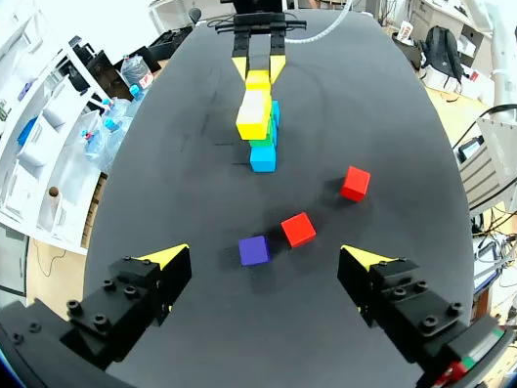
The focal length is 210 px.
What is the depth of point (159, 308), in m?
0.06
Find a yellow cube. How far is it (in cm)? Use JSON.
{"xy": [252, 117], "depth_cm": 22.8}
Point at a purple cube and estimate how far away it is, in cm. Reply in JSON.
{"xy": [252, 247], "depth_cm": 22.1}
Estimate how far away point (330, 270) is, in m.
0.22
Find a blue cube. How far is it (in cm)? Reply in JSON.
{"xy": [261, 154], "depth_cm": 27.3}
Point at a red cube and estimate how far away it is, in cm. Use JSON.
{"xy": [298, 228], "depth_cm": 22.5}
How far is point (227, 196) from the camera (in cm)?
28.8
